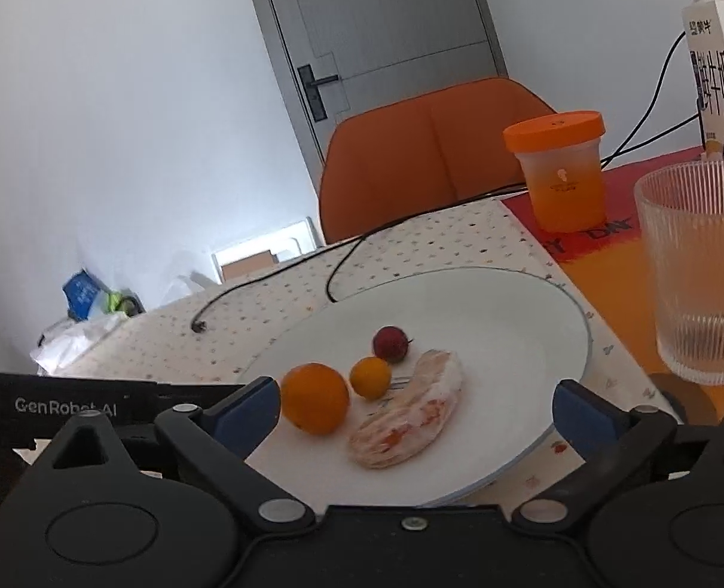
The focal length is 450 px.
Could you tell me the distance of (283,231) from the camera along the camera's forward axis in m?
1.843

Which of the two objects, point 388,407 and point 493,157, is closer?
point 388,407

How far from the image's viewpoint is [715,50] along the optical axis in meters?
0.223

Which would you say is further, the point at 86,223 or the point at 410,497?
the point at 86,223

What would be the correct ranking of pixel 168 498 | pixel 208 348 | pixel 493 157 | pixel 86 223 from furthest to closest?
pixel 86 223 → pixel 493 157 → pixel 208 348 → pixel 168 498

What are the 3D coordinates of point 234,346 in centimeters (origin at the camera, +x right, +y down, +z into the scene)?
(-12.6, 5.2, 42.5)

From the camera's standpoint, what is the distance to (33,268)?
1.915 m

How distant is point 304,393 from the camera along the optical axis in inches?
9.20

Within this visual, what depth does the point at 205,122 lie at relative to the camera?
1684 millimetres

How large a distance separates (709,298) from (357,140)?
0.701m

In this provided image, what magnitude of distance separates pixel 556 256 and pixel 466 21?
157.5 centimetres

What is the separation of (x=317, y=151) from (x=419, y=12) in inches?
27.63

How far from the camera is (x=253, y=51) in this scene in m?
1.569

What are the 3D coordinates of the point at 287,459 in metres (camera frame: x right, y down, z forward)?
(-0.043, 0.091, 0.234)

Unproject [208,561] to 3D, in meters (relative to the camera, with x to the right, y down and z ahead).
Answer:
(-0.020, 0.033, 0.047)

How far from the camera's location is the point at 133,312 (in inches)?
75.42

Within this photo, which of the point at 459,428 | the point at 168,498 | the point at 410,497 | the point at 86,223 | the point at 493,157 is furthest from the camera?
the point at 86,223

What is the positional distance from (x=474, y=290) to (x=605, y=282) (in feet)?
0.353

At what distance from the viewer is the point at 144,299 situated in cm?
198.8

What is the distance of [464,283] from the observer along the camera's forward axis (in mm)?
302

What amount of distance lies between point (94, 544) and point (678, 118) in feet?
3.339

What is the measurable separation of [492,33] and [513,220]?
146.9 centimetres
